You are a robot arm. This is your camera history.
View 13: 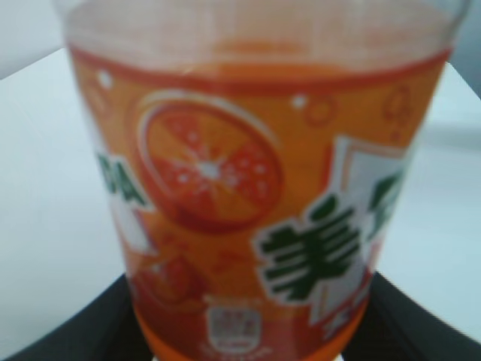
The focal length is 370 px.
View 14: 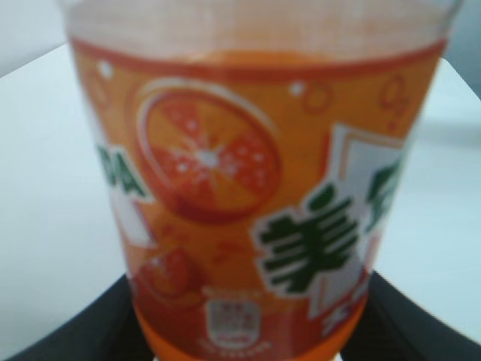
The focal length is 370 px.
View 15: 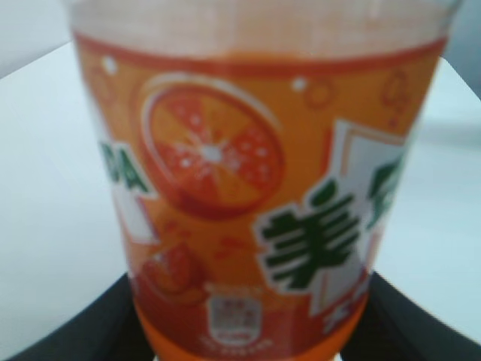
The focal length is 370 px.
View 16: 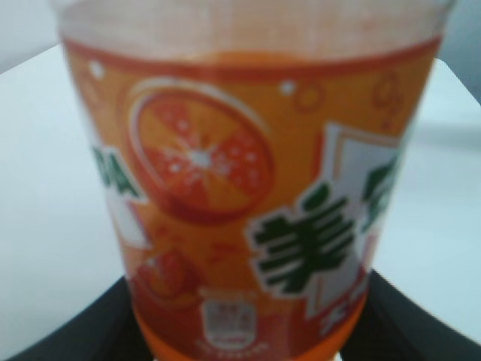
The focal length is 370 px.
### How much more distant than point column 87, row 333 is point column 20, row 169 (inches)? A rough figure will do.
8 in.

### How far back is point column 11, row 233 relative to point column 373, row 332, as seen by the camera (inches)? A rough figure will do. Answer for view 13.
6 in.

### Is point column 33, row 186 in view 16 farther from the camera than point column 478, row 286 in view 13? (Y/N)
Y.

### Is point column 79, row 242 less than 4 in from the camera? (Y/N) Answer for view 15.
N.

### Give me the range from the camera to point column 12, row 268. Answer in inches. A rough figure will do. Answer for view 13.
8 in.

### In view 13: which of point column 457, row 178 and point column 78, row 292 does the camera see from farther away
Point column 457, row 178.

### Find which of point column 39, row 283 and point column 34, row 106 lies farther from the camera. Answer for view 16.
Point column 34, row 106.

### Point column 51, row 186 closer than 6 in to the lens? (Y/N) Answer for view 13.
N.

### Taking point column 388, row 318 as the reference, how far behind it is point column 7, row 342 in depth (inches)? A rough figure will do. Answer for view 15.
4 in.

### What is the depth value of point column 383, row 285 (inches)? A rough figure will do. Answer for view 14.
4 in.

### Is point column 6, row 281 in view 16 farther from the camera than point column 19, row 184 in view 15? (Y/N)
N.

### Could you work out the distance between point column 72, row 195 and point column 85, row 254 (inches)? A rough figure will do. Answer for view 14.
2 in.

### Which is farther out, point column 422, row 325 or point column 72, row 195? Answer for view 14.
Point column 72, row 195.

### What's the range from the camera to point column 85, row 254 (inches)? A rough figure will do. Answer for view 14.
9 in.

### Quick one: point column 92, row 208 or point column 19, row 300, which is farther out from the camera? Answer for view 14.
Point column 92, row 208.

